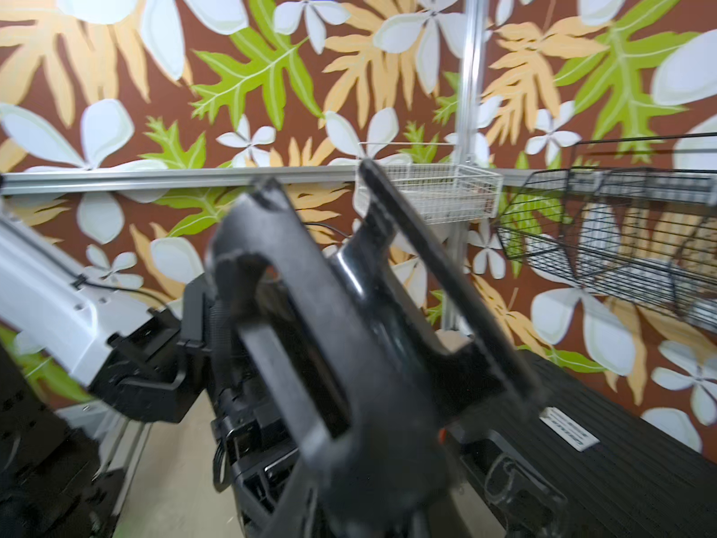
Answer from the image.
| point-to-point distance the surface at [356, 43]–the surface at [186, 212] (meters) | 0.455 |
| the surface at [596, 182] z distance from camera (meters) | 0.455 |
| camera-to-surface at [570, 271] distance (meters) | 0.543 |
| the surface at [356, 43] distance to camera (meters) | 0.599 |
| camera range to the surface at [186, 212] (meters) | 0.577 |
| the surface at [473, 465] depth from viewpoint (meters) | 0.075 |
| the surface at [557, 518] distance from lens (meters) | 0.208 |
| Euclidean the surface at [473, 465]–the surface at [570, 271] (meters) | 0.587 |
